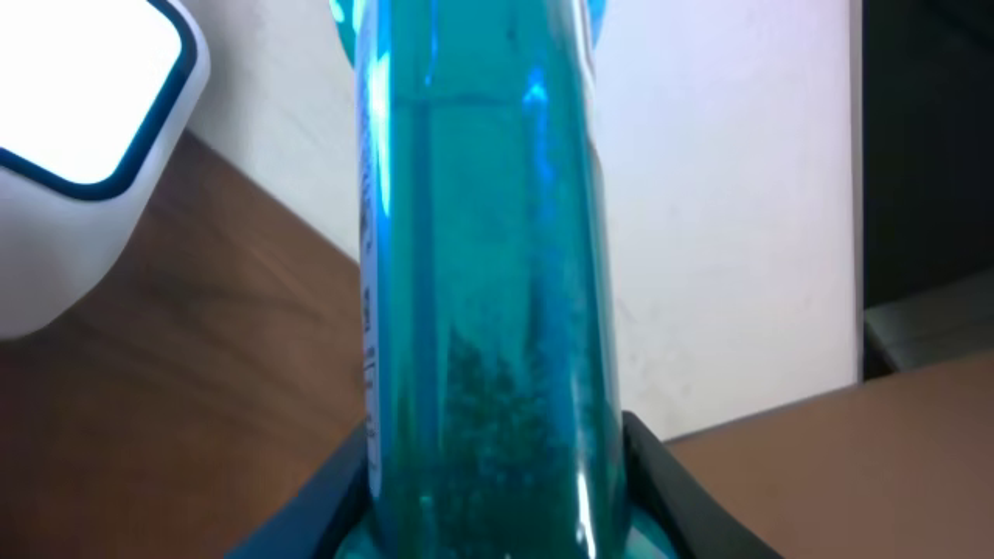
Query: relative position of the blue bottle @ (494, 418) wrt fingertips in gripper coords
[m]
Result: 0.001 to the right, then 0.030 up, then 0.024 back
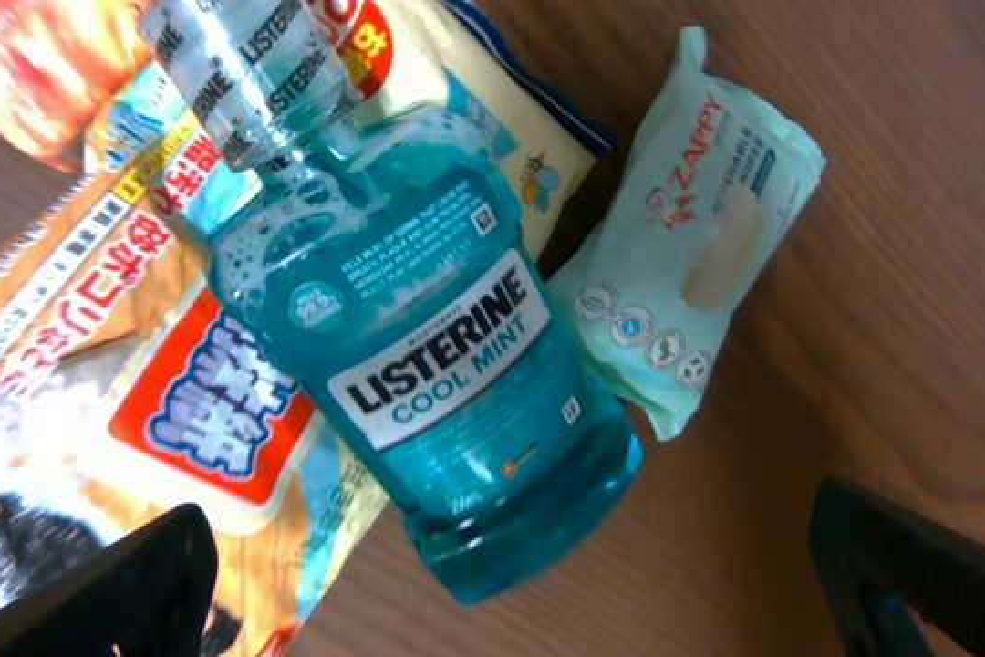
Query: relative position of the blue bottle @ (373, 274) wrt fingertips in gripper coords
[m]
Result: 0.024 to the left, then 0.031 up, then 0.040 forward
